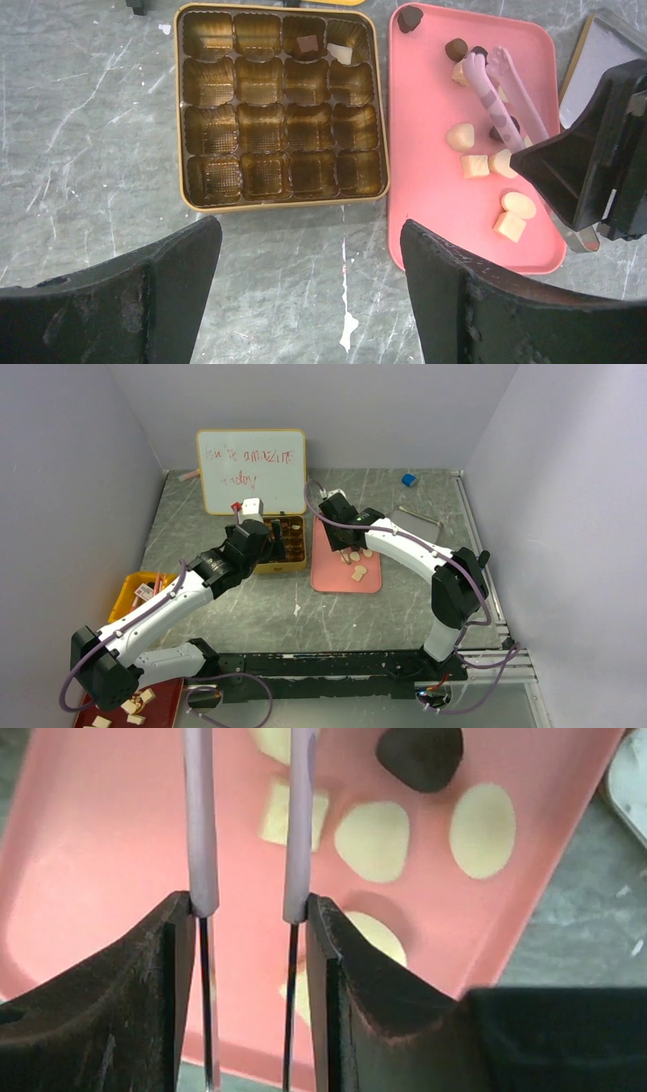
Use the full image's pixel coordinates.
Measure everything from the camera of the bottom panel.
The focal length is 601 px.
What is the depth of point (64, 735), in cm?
23.8
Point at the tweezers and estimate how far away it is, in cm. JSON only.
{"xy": [195, 781], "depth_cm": 13.8}
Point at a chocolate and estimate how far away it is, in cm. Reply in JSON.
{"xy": [422, 751], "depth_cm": 23.2}
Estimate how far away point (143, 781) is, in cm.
24.5
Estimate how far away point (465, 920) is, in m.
0.271
